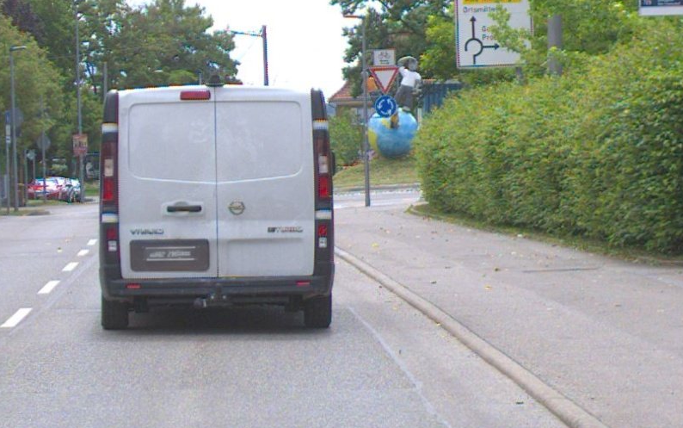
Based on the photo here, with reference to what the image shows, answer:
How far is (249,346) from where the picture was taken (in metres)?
21.7

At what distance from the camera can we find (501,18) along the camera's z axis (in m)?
57.0

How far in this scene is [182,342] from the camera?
22.1 metres

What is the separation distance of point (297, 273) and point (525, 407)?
563 centimetres

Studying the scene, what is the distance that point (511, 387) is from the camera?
18.2m

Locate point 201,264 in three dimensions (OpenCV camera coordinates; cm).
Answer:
(-106, 38, 2232)

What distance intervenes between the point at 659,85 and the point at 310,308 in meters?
12.1

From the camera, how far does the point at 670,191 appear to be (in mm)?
32602

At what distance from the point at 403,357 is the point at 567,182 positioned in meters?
22.2

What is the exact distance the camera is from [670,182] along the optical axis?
106 ft

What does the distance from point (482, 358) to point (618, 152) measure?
14.2 meters

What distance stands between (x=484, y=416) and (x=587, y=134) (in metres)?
23.2

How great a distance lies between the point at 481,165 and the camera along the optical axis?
2164 inches

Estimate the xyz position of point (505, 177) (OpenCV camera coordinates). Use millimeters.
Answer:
(2793, -616, 50382)

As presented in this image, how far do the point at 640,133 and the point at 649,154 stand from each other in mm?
585

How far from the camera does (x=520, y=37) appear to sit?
56949 mm

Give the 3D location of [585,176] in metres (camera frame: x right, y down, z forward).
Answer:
(3.39, -0.53, 41.08)

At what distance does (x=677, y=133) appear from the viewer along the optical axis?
1268 inches
